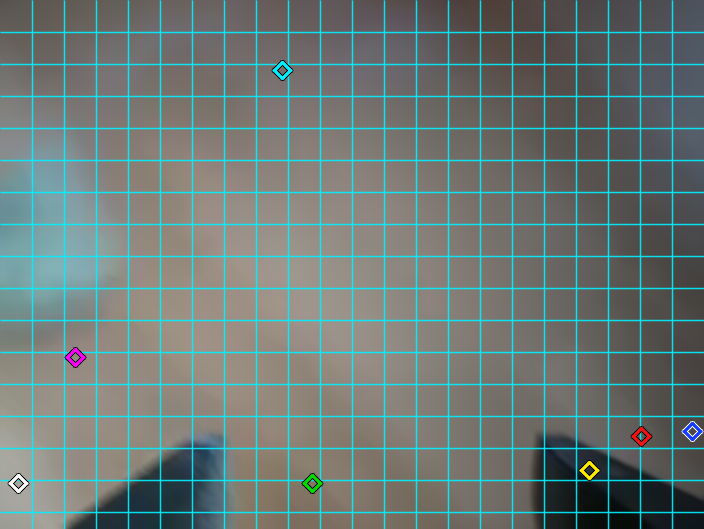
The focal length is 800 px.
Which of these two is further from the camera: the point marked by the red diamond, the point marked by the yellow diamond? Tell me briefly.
Looks like the point marked by the red diamond.
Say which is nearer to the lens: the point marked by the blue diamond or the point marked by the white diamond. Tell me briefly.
The point marked by the white diamond.
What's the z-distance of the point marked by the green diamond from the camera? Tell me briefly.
15.8 cm from the camera.
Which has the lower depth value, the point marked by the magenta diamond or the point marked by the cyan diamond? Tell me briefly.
The point marked by the magenta diamond is in front.
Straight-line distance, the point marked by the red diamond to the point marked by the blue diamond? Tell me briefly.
1.4 cm
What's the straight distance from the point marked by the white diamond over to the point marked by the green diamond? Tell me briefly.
Close to 5.6 cm.
